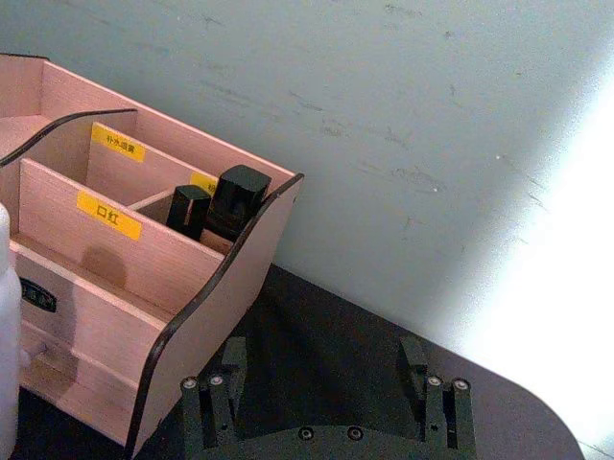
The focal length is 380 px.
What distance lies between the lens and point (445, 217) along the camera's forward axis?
0.382 metres

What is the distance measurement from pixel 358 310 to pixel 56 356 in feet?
0.927

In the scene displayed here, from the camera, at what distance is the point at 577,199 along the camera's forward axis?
1.124ft

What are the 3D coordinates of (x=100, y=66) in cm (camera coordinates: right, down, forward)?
(-23.9, -19.1, 43.7)

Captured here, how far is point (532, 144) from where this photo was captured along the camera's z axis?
33.7cm

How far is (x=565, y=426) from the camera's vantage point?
0.367 metres

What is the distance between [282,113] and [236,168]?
0.160 m

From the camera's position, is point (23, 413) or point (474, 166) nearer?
point (23, 413)

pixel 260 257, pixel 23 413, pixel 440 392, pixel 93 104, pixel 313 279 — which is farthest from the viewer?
pixel 313 279

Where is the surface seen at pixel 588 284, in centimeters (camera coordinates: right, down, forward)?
(27.7, 5.3, 36.5)

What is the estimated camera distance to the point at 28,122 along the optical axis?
1.162 ft

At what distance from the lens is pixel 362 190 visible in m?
0.398

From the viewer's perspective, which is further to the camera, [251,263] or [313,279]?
[313,279]

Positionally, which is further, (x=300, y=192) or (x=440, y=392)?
(x=300, y=192)

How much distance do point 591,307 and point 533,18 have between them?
0.276 m

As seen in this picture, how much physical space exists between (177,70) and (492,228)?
372mm

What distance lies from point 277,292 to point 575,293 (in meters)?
0.298

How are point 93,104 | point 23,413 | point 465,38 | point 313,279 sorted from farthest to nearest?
1. point 313,279
2. point 93,104
3. point 465,38
4. point 23,413

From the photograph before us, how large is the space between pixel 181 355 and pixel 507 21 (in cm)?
35.6

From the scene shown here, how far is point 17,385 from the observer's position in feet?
0.591

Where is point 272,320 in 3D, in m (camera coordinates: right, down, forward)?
(-0.030, 0.085, 0.356)

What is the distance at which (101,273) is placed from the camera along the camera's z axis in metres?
0.269

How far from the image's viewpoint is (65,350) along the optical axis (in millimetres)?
222
